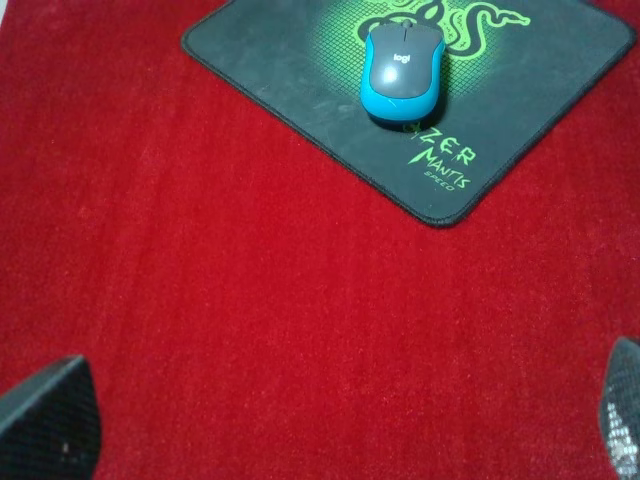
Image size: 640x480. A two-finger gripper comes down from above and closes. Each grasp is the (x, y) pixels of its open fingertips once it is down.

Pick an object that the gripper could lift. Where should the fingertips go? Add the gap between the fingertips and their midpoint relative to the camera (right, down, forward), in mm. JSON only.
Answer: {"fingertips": [[348, 80], [453, 90]], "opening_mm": 77, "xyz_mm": [54, -116, 446]}

